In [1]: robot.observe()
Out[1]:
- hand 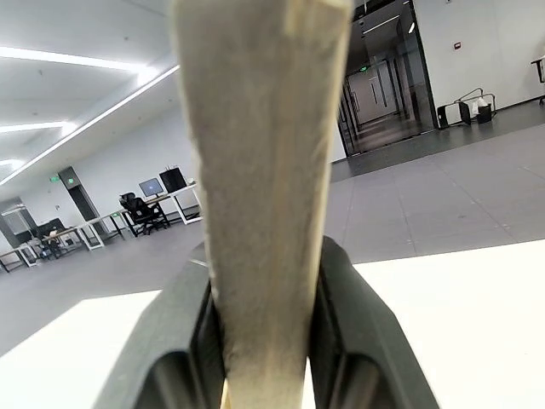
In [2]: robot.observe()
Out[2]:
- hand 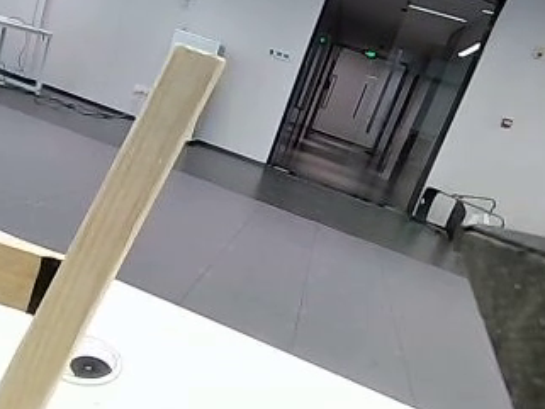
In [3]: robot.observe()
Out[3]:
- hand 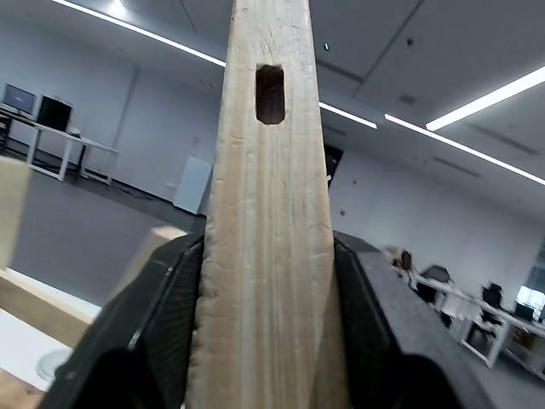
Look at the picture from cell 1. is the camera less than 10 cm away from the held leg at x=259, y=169 Yes
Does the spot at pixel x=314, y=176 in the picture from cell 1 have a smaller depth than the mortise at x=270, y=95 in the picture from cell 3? Yes
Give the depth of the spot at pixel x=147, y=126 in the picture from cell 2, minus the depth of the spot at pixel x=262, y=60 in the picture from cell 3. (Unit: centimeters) 7.0 cm
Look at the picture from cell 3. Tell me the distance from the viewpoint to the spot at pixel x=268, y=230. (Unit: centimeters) Approx. 8.2 cm
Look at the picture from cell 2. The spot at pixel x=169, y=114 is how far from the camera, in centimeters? Approx. 17.4 cm
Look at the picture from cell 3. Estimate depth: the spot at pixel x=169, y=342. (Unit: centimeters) Approx. 6.2 cm
